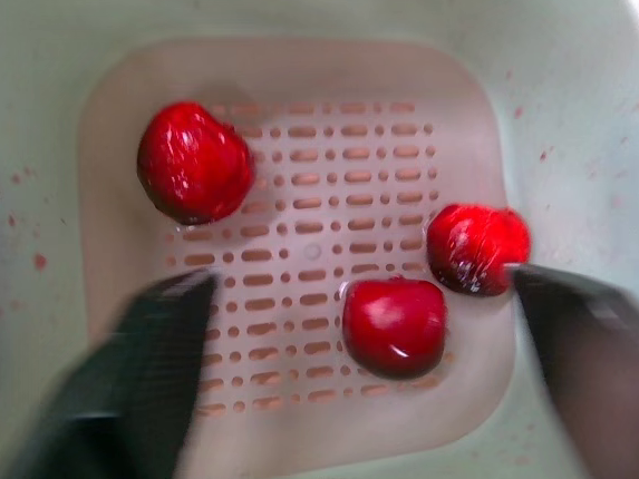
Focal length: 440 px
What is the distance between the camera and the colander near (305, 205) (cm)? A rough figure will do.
about 14 centimeters
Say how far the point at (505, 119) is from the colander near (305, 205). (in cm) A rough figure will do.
about 7 centimeters
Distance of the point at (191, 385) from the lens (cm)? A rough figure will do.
about 8 centimeters
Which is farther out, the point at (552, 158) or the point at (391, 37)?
the point at (391, 37)
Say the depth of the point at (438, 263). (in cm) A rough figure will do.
about 13 centimeters
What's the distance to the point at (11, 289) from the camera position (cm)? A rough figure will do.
about 10 centimeters
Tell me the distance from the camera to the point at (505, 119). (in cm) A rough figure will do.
about 14 centimeters
